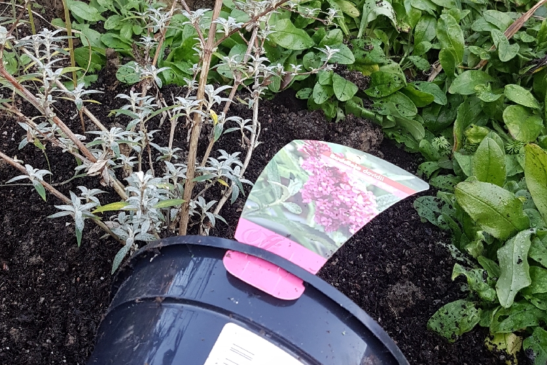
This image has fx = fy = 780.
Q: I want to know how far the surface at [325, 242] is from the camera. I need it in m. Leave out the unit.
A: 0.519
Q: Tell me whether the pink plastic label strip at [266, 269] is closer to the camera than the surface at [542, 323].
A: yes
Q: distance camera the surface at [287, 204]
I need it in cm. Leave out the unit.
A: 53.6
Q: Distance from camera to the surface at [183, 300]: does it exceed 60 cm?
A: no
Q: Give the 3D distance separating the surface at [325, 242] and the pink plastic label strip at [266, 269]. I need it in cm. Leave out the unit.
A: 6.2
